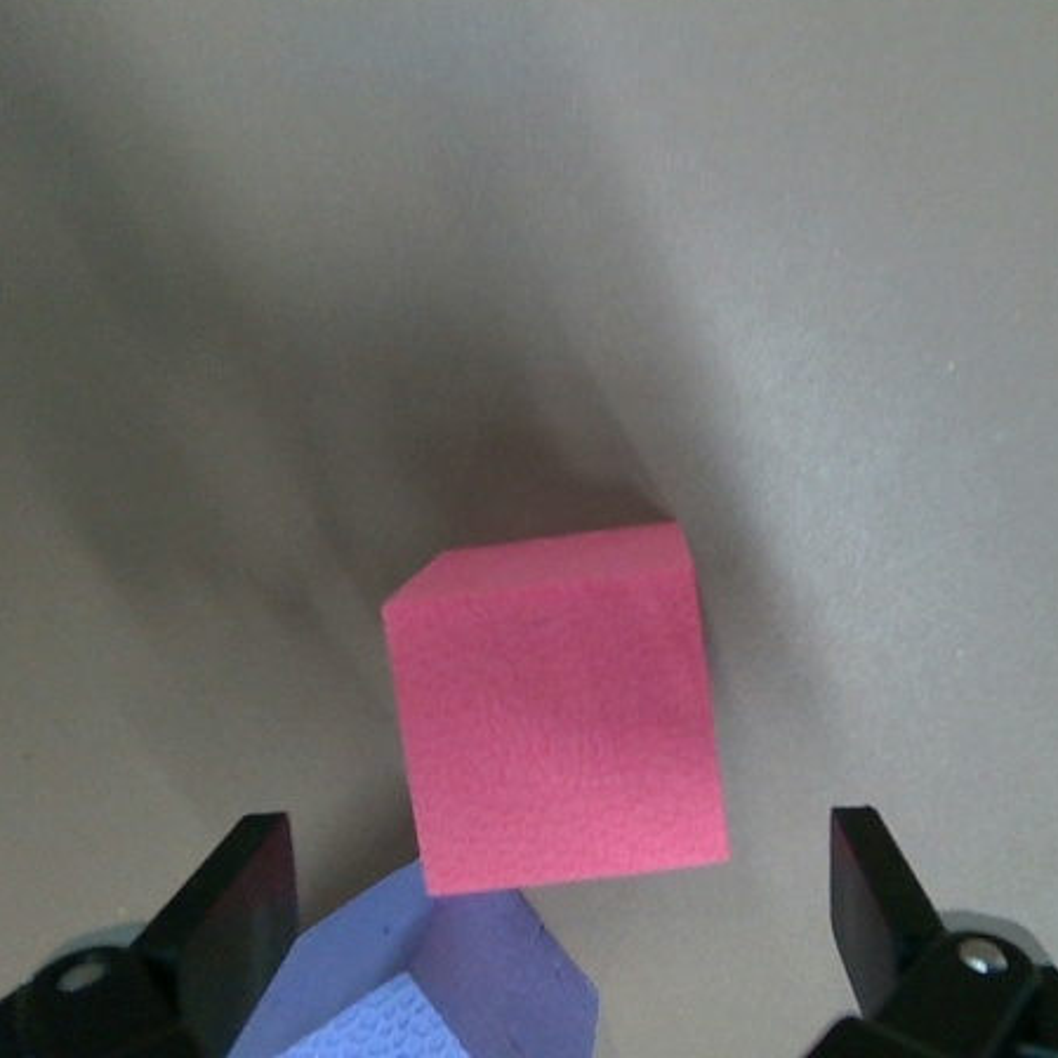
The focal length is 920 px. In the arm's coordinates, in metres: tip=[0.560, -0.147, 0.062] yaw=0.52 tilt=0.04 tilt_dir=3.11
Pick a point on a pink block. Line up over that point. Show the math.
Pink block: pixel (550, 663)
Spot straight below the gripper: (568, 811)
Error right in the image ~ -0.003 m
Error up in the image ~ 0.028 m
Image right, in the arm's axes = (cos(yaw), sin(yaw)) = (cos(0.52), sin(0.52)) = (0.868, 0.497)
Image up, in the arm's axes = (-sin(yaw), cos(yaw)) = (-0.497, 0.868)
Move = error right * image right + error up * image up = -0.003 * (0.868, 0.497) + 0.028 * (-0.497, 0.868) = (-0.017, 0.023) m
Target = tip + move = (0.560, -0.147) + (-0.017, 0.023) = (0.543, -0.124) m
Distance to move = sqrt((-0.017)**2 + 0.023**2) = 0.029 m
Lined up before the move (within 0.02 m)? 0.029 >= 0.02, so no
